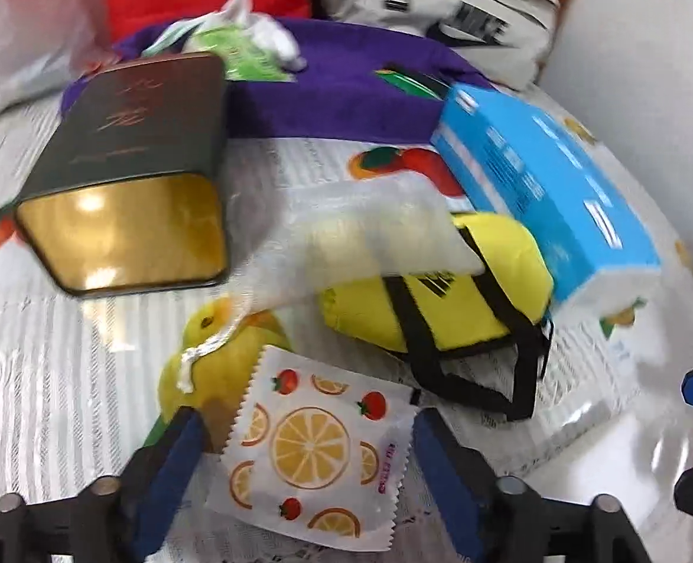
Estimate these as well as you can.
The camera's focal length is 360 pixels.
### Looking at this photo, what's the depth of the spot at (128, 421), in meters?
Around 0.107 meters

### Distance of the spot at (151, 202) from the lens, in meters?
Around 0.105 meters

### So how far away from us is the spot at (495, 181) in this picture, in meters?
Around 0.193 meters

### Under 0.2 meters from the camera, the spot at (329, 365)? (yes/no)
Yes

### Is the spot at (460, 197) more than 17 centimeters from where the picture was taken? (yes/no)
Yes

